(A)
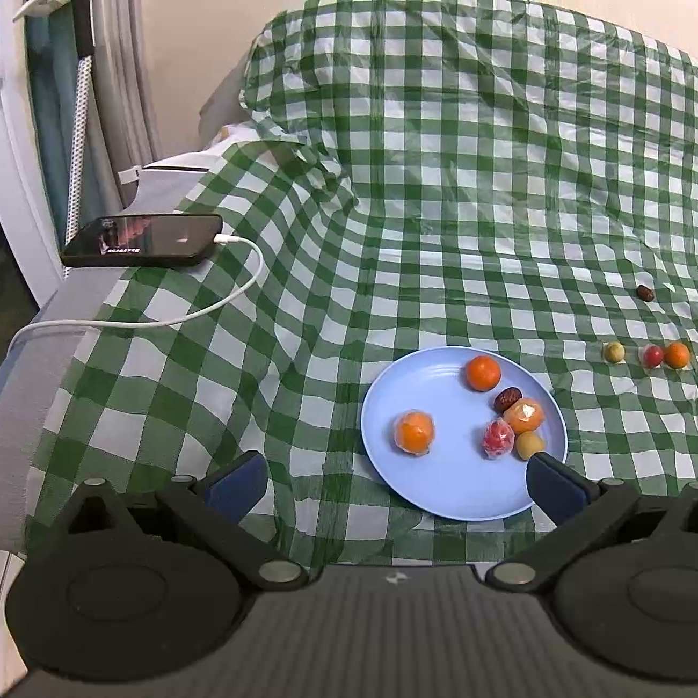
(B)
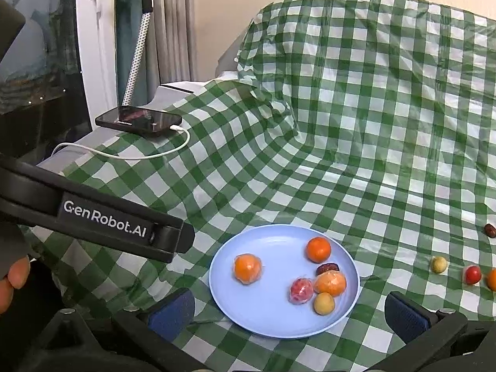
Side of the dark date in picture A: right.
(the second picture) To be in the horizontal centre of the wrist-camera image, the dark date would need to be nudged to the left.
